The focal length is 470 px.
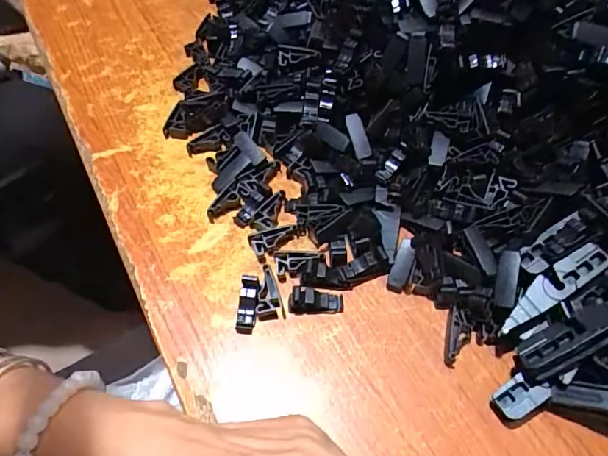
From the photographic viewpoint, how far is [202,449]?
0.639ft

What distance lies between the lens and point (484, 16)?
290 millimetres

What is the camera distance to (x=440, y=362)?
0.25 meters

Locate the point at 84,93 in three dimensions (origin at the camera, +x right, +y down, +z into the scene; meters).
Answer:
(-0.166, -0.102, 0.359)

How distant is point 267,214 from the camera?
0.963 feet

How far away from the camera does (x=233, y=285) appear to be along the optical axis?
0.28 meters

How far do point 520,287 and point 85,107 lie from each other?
0.32 metres

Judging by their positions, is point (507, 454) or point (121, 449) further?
point (507, 454)

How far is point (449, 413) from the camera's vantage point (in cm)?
24.0

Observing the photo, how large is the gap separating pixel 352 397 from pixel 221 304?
0.291 ft

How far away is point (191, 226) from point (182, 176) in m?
0.04

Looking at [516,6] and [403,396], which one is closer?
[403,396]

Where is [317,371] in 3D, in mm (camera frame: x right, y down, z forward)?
(7, 76, 252)

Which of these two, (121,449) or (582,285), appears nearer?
(121,449)

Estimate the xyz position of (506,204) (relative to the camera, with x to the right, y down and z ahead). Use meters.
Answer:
(0.115, -0.014, 0.271)

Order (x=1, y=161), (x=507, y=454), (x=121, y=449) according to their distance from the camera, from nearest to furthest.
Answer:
1. (x=121, y=449)
2. (x=507, y=454)
3. (x=1, y=161)

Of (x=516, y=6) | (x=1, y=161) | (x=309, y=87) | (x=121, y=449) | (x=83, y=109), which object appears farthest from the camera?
(x=1, y=161)

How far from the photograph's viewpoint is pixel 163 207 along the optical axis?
30.6 centimetres

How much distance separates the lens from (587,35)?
0.25 m

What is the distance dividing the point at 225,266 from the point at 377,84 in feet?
0.50

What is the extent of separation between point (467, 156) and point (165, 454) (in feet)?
0.73

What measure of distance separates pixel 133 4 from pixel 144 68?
85 mm

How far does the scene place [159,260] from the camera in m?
0.29
